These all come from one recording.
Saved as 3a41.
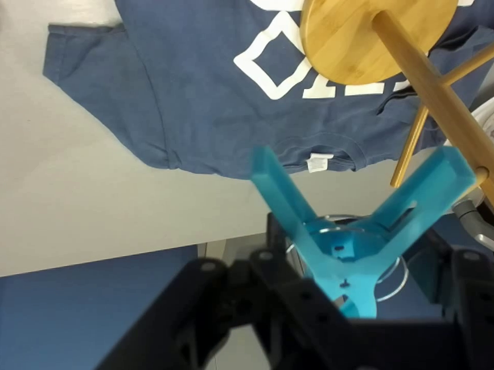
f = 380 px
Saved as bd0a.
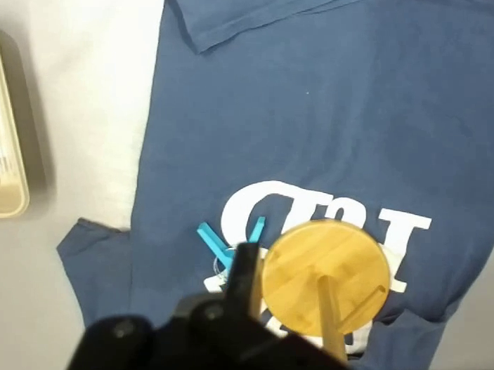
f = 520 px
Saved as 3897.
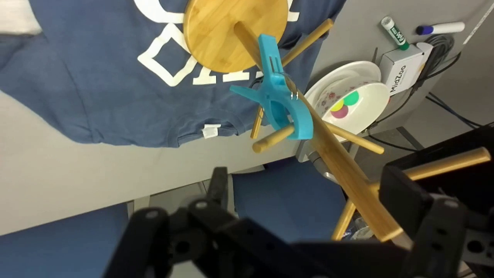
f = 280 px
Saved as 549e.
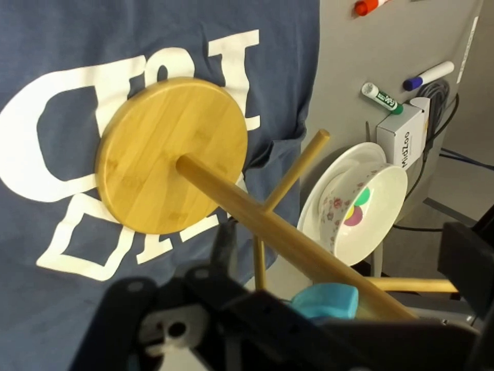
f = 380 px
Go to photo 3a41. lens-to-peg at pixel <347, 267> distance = 15.6 centimetres
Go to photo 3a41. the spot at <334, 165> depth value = 56.8 centimetres
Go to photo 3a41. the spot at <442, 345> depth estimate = 8.5 centimetres
